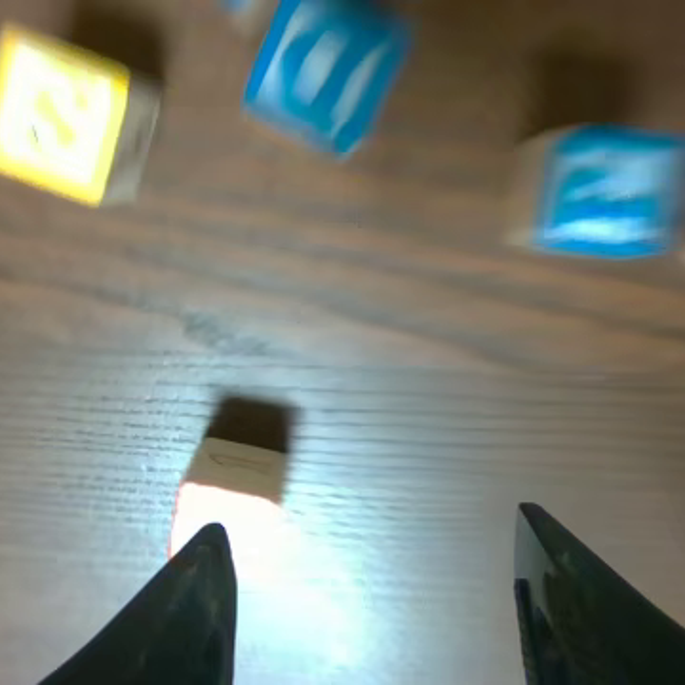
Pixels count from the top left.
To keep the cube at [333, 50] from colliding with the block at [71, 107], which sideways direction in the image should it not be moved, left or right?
left

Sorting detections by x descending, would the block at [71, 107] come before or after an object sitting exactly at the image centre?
after

